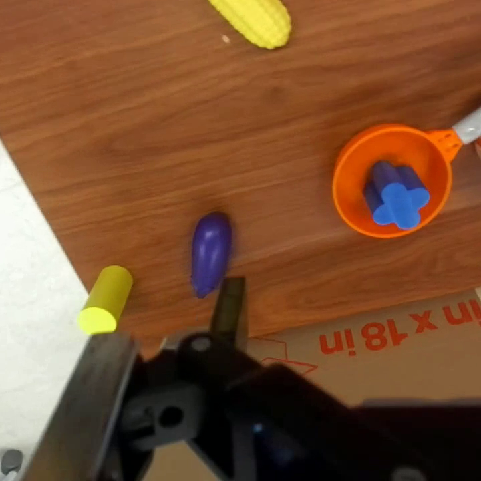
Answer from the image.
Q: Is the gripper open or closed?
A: The gripper is open, with a gap between its two fingers.
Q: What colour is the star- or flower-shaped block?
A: The block is blue.
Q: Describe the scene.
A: A dark gripper reaches over a wood-grain surface holding a toy eggplant, a yellow cylinder and part of a yellow corn cob. To the right, an orange pan-like container with a grey-white handle holds a blue block. A piece of cardboard with red printing lies near the bottom, and a whitish surface shows at the left.
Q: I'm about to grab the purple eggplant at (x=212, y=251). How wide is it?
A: Close to 3.3 cm.
